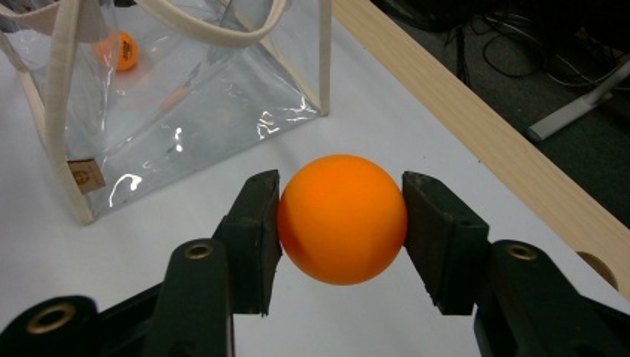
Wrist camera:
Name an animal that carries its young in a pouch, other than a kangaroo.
A koala carries its young in a pouch.

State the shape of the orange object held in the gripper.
Round, like a sphere

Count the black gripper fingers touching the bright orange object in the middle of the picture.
Two

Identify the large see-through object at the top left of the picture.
It is a clear plastic bag with cream fabric trim and handles.

quick q: the orange ball at pixel 342,219 under 0.14 metres from the cam? Write 1 for yes and 0 for no.
1

